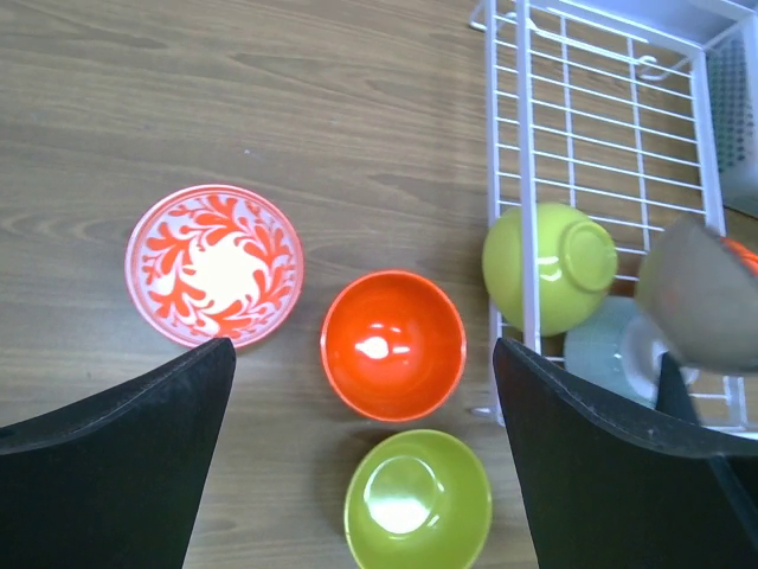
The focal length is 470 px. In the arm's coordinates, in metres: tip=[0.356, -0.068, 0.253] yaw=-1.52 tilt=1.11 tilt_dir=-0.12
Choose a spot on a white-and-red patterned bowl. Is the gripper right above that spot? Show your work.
White-and-red patterned bowl: pixel (214, 266)
Going straight down, the gripper lands at: (283, 371)
Offset right in the image ≈ -0.056 m
Offset up in the image ≈ 0.079 m
Image right, in the arm's axes = (cos(yaw), sin(yaw)) = (cos(-1.52), sin(-1.52)) = (0.051, -0.999)
Image up, in the arm's axes = (-sin(yaw), cos(yaw)) = (0.999, 0.051)
Move = offset right · image right + offset up · image up = -0.056 · (0.051, -0.999) + 0.079 · (0.999, 0.051) = (0.076, 0.060) m
Target = tip + move = (0.356, -0.068) + (0.076, 0.060) = (0.432, -0.008) m
Distance to move = √(0.076² + 0.060²) = 0.097 m
Lined up (within 0.02 m)? 0.097 ≥ 0.02, so no
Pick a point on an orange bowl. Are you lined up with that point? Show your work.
Orange bowl: pixel (393, 334)
Going straight down, the gripper lands at: (283, 371)
Offset right in the image ≈ 0.083 m
Offset up in the image ≈ 0.029 m
Image right, in the arm's axes = (cos(yaw), sin(yaw)) = (cos(-1.52), sin(-1.52)) = (0.051, -0.999)
Image up, in the arm's axes = (-sin(yaw), cos(yaw)) = (0.999, 0.051)
Move = offset right · image right + offset up · image up = 0.083 · (0.051, -0.999) + 0.029 · (0.999, 0.051) = (0.033, -0.081) m
Target = tip + move = (0.356, -0.068) + (0.033, -0.081) = (0.389, -0.149) m
Distance to move = √(0.033² + (-0.081)²) = 0.087 m
Lined up (within 0.02 m)? 0.087 ≥ 0.02, so no
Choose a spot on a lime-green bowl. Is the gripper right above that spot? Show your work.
Lime-green bowl: pixel (419, 494)
Going straight down, the gripper lands at: (283, 371)
Offset right in the image ≈ 0.111 m
Offset up in the image ≈ -0.099 m
Image right, in the arm's axes = (cos(yaw), sin(yaw)) = (cos(-1.52), sin(-1.52)) = (0.051, -0.999)
Image up, in the arm's axes = (-sin(yaw), cos(yaw)) = (0.999, 0.051)
Move = offset right · image right + offset up · image up = 0.111 · (0.051, -0.999) + (-0.099) · (0.999, 0.051) = (-0.093, -0.116) m
Target = tip + move = (0.356, -0.068) + (-0.093, -0.116) = (0.263, -0.184) m
Distance to move = √((-0.093)² + (-0.116)²) = 0.149 m
Lined up (within 0.02 m)? 0.149 ≥ 0.02, so no
